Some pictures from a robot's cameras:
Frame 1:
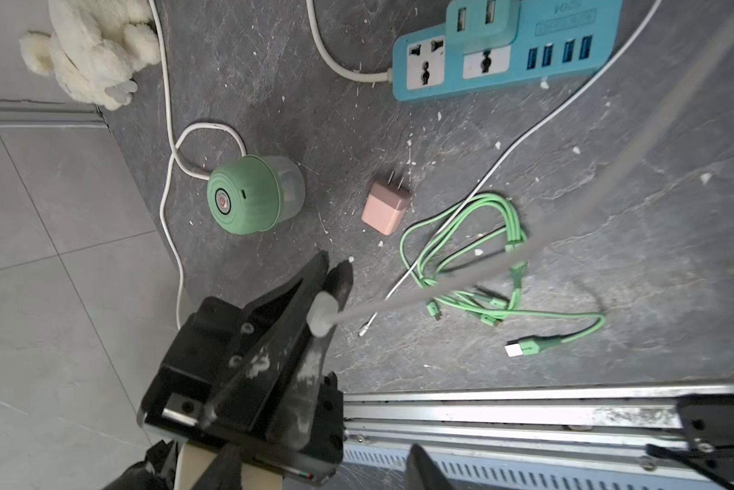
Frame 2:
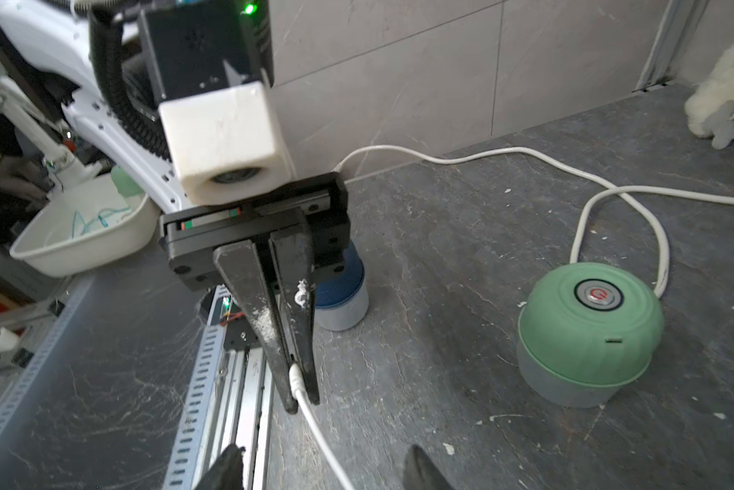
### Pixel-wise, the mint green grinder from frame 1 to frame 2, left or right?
Right.

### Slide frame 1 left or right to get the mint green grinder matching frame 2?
Right.

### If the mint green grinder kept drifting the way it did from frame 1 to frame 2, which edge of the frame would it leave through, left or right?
Right.

